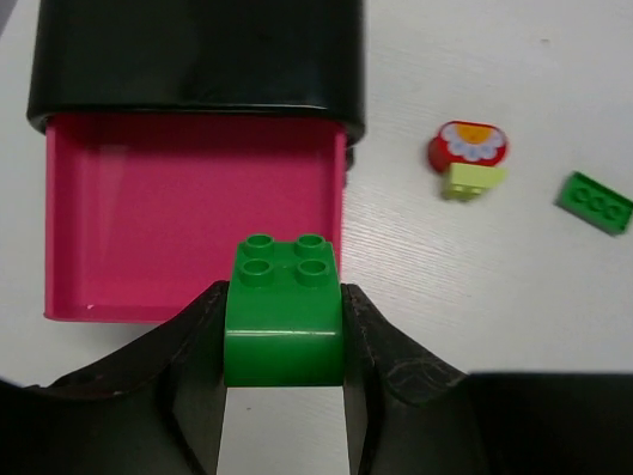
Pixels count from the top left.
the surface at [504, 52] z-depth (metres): 0.46
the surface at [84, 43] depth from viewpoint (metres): 0.25
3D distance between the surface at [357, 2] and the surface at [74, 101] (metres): 0.17
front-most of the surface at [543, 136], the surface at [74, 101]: surface at [74, 101]
